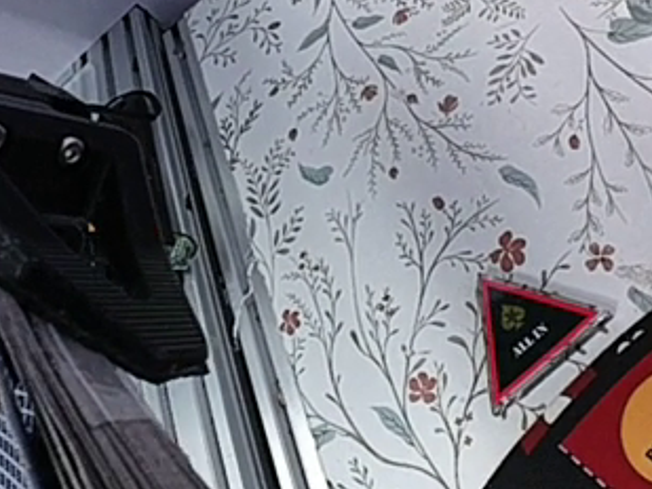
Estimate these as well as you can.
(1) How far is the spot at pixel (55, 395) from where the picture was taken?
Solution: 9.8 cm
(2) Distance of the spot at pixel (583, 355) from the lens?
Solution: 30.1 cm
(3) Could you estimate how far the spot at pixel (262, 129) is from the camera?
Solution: 46.8 cm
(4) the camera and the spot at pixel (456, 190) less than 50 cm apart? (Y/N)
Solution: Y
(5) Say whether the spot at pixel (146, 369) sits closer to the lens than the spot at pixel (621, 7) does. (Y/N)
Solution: Y
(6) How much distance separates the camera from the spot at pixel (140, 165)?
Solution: 16.5 cm
